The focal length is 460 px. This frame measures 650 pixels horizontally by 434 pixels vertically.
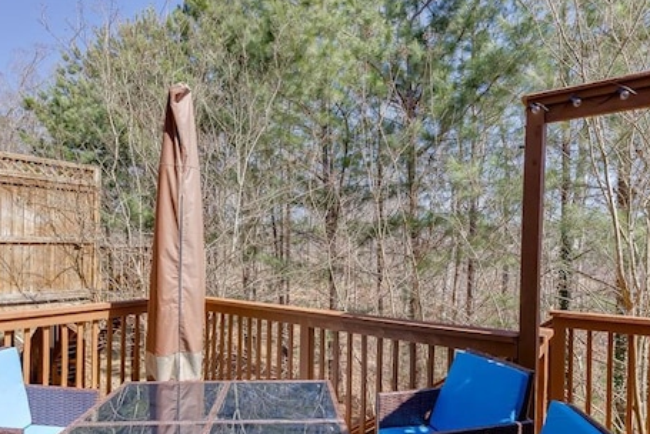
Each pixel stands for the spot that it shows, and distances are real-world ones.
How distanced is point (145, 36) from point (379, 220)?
431 centimetres

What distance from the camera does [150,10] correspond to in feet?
21.7

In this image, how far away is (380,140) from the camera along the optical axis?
753 cm

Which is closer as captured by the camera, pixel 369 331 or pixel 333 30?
pixel 369 331

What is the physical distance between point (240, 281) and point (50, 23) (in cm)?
432

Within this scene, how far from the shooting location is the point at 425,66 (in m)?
7.14

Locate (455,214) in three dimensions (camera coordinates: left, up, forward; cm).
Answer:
(-192, 2, 693)

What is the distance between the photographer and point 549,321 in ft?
12.2

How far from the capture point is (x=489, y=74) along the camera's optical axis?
6759 millimetres

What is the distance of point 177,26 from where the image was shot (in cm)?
696

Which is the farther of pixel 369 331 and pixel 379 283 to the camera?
pixel 379 283

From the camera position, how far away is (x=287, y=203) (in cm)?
756

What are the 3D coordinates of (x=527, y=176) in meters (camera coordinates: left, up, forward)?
(-1.23, 0.24, 2.89)

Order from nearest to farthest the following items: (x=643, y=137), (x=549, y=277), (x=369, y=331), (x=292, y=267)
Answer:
(x=369, y=331) < (x=643, y=137) < (x=549, y=277) < (x=292, y=267)

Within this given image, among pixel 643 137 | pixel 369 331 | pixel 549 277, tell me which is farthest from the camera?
pixel 549 277

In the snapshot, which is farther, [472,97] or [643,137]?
[472,97]

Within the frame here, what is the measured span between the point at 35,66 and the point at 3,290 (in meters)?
3.93

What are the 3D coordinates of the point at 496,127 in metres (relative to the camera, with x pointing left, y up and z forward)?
(-2.44, 1.26, 6.82)

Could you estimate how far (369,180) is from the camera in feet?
24.8

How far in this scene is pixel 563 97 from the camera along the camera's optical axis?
2831mm

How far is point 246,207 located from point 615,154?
4820 mm

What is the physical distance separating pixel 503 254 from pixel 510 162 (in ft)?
4.30

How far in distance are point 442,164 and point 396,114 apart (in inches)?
43.2
